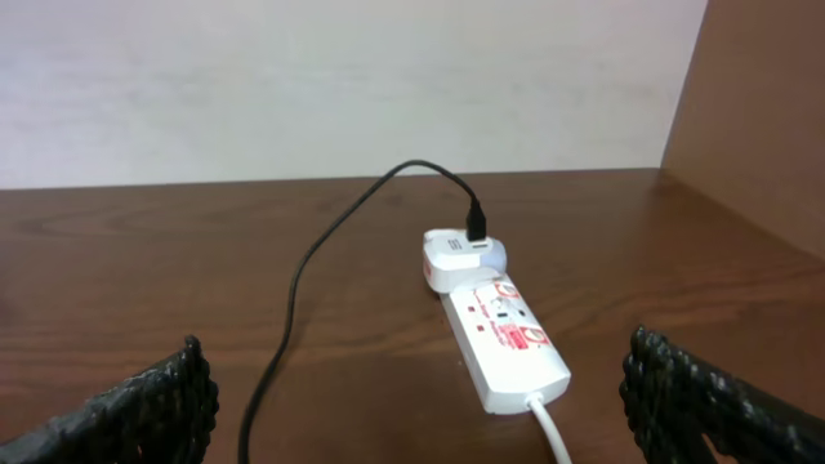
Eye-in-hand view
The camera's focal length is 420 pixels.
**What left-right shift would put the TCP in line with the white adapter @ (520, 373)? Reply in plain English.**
The off-center distance of the white adapter from the gripper centerline is 2.9 inches right.

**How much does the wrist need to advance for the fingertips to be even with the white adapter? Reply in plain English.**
Looking down the gripper's axis, the fingertips are behind the white adapter by 5.8 inches.

